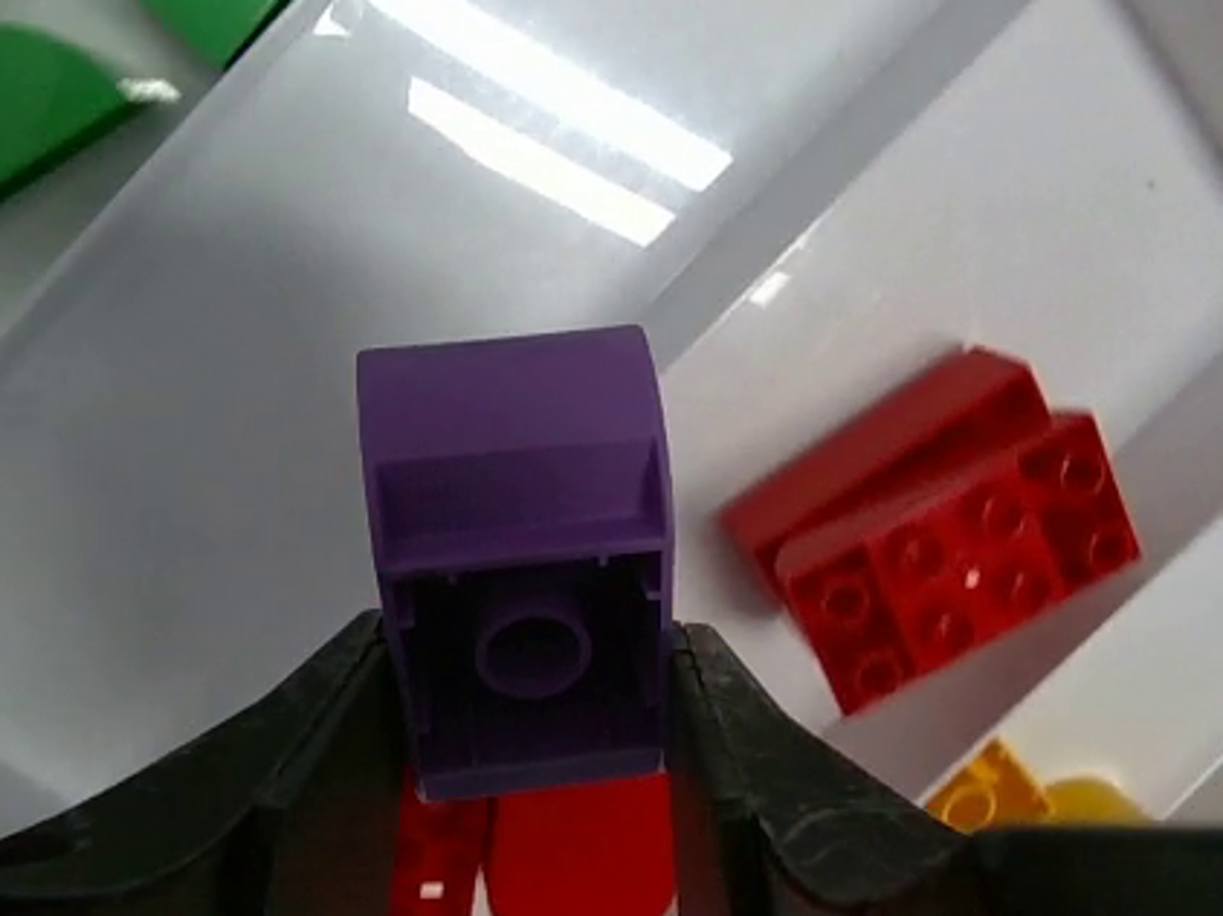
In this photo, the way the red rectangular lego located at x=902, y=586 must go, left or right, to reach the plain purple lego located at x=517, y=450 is left.
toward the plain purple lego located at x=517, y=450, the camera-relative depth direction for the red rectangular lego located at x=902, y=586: closer
